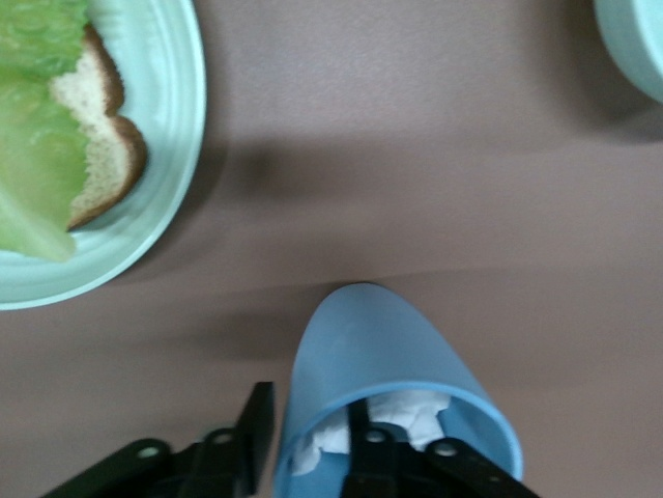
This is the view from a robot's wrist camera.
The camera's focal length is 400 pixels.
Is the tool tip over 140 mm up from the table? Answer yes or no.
no
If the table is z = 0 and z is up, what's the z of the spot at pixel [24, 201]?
50 mm
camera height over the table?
197 mm
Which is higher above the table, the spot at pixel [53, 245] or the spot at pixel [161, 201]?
the spot at pixel [53, 245]
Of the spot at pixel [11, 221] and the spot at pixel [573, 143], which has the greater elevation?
the spot at pixel [11, 221]
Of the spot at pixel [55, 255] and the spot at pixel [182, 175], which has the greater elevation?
the spot at pixel [55, 255]
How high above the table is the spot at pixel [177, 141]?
16 mm
